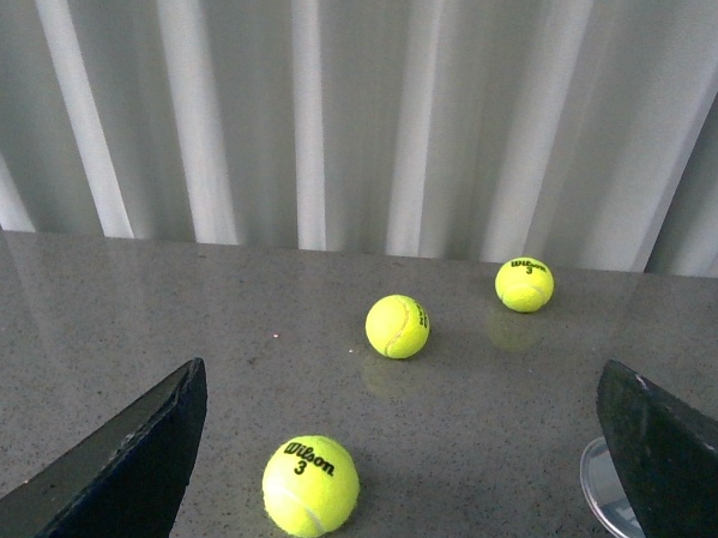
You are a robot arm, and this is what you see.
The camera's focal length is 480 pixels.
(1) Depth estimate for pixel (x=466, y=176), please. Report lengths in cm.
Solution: about 65.8 cm
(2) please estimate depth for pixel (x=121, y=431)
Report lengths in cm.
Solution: about 7.4 cm
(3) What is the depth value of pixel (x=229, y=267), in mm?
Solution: about 659 mm
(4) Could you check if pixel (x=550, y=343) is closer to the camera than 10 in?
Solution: no
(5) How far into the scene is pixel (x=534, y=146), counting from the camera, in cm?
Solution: about 61.5 cm
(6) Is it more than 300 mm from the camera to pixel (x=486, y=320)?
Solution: yes
